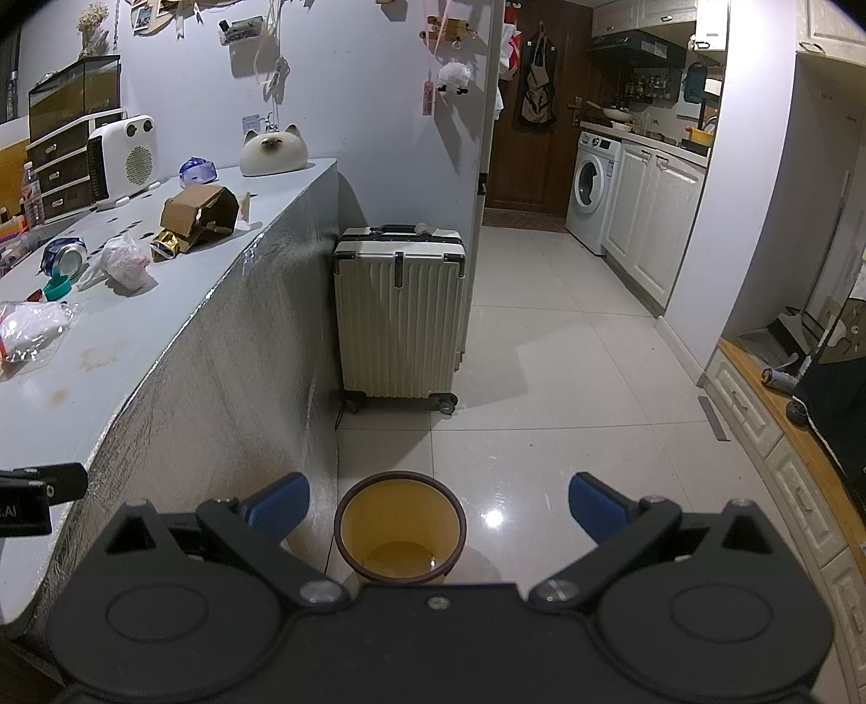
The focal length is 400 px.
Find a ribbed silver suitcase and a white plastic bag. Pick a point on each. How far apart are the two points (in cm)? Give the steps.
Ribbed silver suitcase: at (398, 282), depth ≈ 101.5 cm
White plastic bag: at (122, 260), depth ≈ 33.4 cm
Offset in the image plane ≈ 27.3 cm
Depth offset = 101.5 - 33.4 = 68.1 cm
Distance = √(offset in the image plane² + depth offset²) = √(27.3² + 68.1²) = 73.4 cm
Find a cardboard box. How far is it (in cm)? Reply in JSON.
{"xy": [203, 208], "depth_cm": 43.0}
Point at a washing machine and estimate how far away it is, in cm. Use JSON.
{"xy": [596, 169], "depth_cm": 236.8}
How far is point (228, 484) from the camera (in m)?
0.394
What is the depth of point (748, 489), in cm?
108.1
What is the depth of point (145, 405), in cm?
24.7
